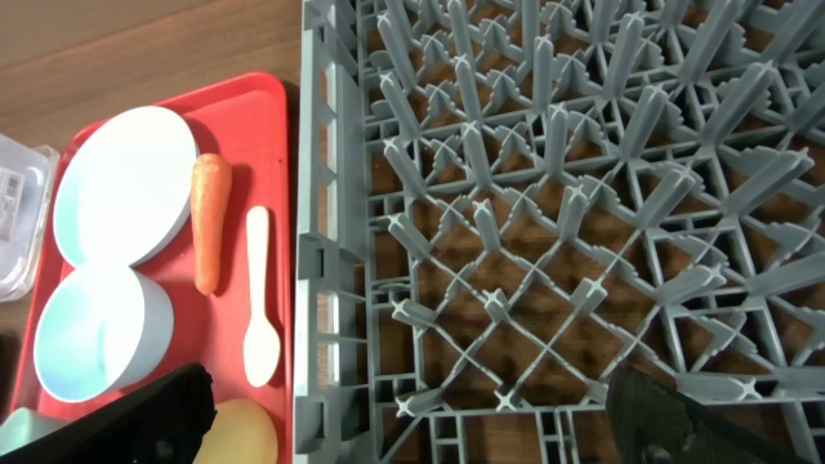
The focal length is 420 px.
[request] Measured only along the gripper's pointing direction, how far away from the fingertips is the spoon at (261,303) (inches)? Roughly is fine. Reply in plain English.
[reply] That'd be 9 in.
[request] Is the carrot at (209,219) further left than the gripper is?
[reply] yes
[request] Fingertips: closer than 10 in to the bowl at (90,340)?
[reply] no
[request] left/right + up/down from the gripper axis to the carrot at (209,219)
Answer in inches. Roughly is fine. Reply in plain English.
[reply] Shift 7 in to the left and 3 in down.
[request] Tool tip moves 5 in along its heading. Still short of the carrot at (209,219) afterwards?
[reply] yes
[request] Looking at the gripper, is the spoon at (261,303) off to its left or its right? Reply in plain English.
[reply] Easy: left.
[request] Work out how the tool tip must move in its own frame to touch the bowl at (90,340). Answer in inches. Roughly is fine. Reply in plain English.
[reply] In the end effector's own frame, reaching the bowl at (90,340) takes a move of 12 in to the left, 7 in down and 9 in forward.
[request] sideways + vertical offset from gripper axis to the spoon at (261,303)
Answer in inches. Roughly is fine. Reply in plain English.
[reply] Aligning the claw with the spoon at (261,303) in the gripper's own frame takes 5 in to the left and 5 in down.
